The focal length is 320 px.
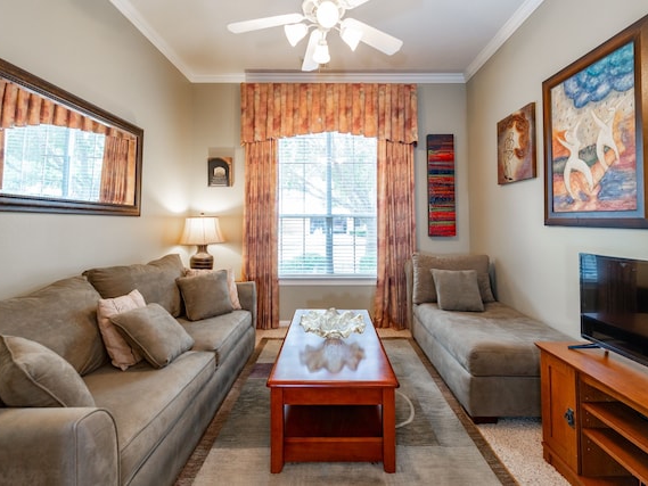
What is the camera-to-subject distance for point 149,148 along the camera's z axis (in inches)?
121

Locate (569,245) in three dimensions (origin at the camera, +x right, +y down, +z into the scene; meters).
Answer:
(1.76, 0.02, 2.37)

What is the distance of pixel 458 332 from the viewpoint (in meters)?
2.37

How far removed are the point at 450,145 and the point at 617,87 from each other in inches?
82.0

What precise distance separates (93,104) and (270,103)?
200 cm

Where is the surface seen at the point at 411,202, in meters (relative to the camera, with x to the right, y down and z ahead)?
(1.05, -0.50, 3.92)

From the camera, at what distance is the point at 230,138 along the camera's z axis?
396 cm

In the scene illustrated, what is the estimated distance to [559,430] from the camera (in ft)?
5.47

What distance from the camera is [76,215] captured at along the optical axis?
2.14m

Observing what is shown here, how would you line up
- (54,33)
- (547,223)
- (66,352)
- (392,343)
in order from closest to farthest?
1. (66,352)
2. (54,33)
3. (547,223)
4. (392,343)

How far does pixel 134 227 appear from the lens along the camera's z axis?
111 inches

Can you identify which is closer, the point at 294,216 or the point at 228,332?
the point at 228,332

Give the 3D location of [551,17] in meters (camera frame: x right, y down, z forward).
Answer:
(1.75, -1.73, 2.53)

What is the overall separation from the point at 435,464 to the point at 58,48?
10.9ft

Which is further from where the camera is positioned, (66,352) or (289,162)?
(289,162)

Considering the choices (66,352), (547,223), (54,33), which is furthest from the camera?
(547,223)

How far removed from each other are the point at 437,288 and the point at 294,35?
2.41m

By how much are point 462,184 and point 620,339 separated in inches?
106

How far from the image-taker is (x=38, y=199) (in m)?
1.83

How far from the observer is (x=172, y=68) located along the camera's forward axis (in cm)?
345

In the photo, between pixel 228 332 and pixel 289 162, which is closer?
pixel 228 332

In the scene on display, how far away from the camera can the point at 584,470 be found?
5.06 feet

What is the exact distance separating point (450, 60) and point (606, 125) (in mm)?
2159
